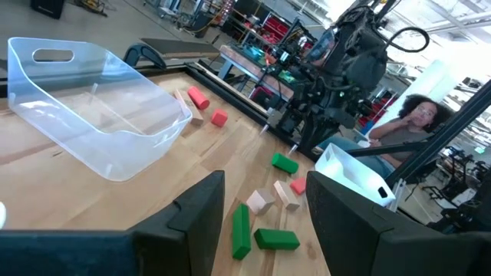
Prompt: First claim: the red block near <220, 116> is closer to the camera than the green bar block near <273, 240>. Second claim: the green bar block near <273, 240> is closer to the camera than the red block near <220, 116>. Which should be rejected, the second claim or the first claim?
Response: the first claim

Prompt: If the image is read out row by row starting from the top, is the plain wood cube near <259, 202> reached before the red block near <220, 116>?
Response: no

